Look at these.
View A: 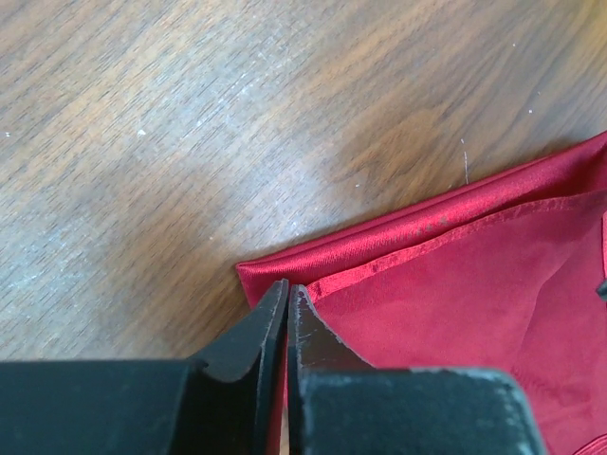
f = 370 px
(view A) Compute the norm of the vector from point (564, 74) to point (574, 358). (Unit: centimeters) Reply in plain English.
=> Somewhere around 18 cm.
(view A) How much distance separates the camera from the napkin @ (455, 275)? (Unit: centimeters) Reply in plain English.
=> It's about 20 cm away.
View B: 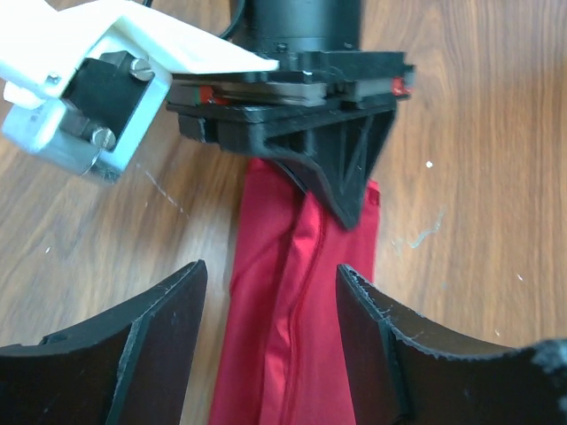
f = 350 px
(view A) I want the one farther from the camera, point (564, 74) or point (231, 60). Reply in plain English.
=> Point (564, 74) sits farther back.
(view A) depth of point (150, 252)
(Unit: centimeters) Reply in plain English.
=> Point (150, 252) sits about 15 cm away.
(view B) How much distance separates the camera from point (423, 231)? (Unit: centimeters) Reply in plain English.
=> I'd say 25 cm.
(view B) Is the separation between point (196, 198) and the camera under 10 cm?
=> Nope
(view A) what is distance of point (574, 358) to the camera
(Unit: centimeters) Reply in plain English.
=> 25 cm, roughly.
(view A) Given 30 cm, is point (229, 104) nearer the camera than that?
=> Yep
